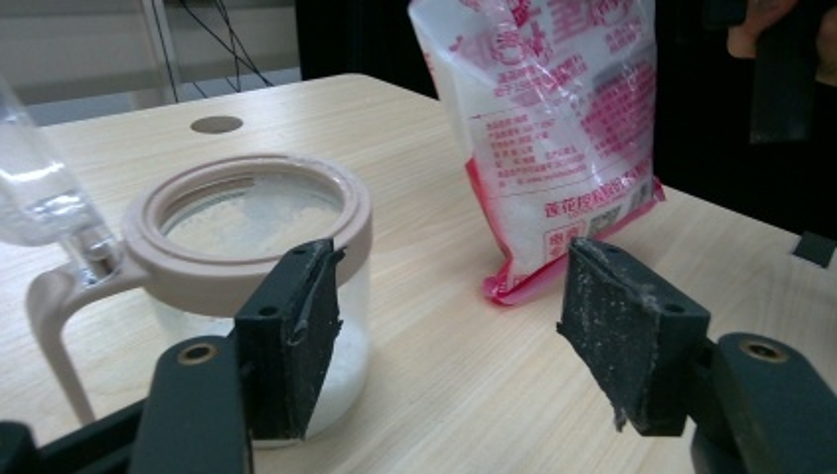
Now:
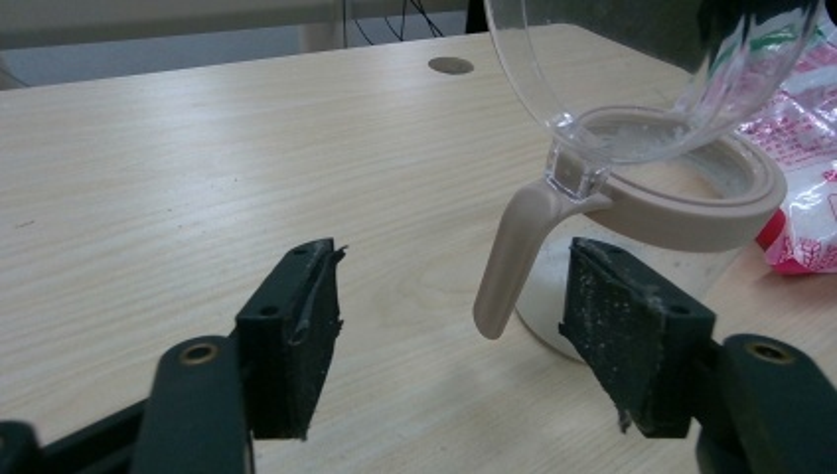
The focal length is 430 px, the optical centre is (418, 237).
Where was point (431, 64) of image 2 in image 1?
[193, 125]
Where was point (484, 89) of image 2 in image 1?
[246, 145]
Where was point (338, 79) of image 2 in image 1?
[70, 153]
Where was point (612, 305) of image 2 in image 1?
on the gripper
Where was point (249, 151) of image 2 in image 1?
out of view
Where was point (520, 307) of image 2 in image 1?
hidden
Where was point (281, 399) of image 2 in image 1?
on the gripper
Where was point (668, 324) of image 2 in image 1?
on the gripper
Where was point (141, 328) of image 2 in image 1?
out of view
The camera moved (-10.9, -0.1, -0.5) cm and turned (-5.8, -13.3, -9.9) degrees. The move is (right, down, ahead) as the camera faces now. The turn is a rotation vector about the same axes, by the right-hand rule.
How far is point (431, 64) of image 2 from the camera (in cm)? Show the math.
Match in image 1: (193, 125)
Lens distortion: small
Corrected for the turn = (193, 125) rotated by (5.8, 13.3, 9.9) degrees = (327, 61)
Shift in x = 327 − 431 = -104 px
Pixels from centre = 327 − 418 = -91 px
Depth = (focal length × move right − pixels from centre × move ahead) / shift = (430 × (-10.9) − (-91) × (-0.5)) / (-104) = (-4687 − 45.5) / (-104) = -4732.5 / (-104) = 45.5 cm
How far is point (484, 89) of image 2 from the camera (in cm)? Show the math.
Match in image 1: (246, 145)
Lens distortion: small
Corrected for the turn = (246, 145) rotated by (5.8, 13.3, 9.9) degrees = (371, 86)
Shift in x = 371 − 484 = -113 px
Pixels from centre = 371 − 418 = -47 px
Depth = (focal length × move right − pixels from centre × move ahead) / shift = (430 × (-10.9) − (-47) × (-0.5)) / (-113) = (-4687 − 23.5) / (-113) = -4710.5 / (-113) = 41.7 cm
